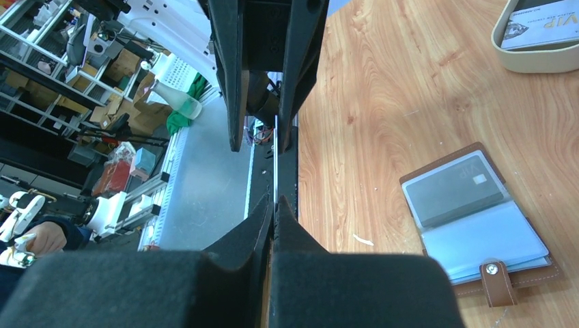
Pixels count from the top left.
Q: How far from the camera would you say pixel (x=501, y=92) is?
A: 353 millimetres.
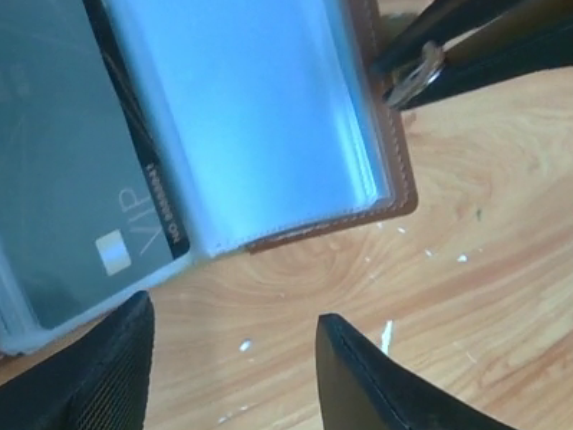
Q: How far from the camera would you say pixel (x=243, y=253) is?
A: 219 millimetres.
